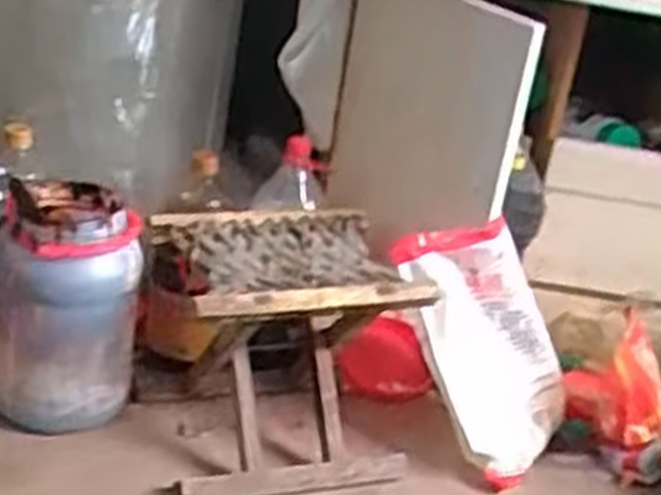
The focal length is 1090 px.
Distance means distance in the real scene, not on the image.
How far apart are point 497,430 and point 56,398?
0.522 m

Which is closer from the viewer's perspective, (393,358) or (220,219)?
(220,219)

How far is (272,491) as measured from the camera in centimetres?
122.5

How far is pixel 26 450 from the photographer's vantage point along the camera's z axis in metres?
1.225

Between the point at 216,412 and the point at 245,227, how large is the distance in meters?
0.244

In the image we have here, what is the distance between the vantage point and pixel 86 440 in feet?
4.103

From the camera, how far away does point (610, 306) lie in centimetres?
151.9

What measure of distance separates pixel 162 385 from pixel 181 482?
203mm

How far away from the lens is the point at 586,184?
145.0 cm

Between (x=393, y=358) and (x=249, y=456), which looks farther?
(x=393, y=358)

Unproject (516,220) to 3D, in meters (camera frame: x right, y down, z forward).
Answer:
(0.235, -0.034, 1.398)

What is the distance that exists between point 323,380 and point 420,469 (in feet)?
0.540

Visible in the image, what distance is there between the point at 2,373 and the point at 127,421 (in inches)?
6.19

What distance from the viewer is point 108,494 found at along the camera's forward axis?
117.8 centimetres

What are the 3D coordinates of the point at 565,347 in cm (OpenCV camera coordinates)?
(32.5, 13.8, 153.2)

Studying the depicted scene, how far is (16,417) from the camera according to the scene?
1240mm

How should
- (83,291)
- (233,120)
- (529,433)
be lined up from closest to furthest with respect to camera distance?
(83,291) < (529,433) < (233,120)

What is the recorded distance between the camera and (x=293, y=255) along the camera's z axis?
1257 millimetres

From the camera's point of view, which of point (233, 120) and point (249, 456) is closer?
point (249, 456)

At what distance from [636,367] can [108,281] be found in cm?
63.3

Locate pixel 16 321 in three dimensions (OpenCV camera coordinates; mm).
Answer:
(-347, 81, 1199)

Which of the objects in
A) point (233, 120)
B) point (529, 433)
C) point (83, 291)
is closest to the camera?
point (83, 291)

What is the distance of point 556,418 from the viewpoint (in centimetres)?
139.7
